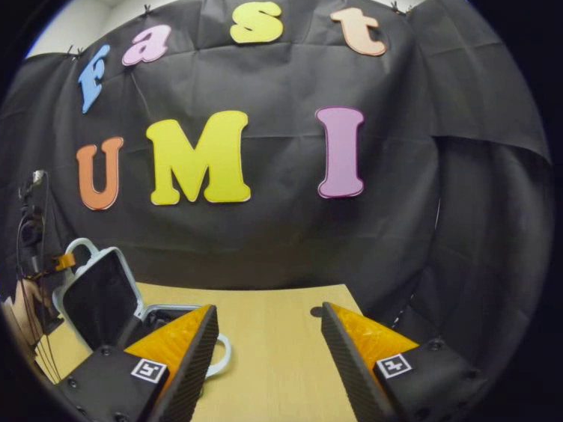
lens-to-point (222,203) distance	29 inches.
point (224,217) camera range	29 inches.
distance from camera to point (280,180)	28 inches.
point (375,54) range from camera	25 inches.
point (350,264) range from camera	32 inches.
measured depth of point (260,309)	28 inches.
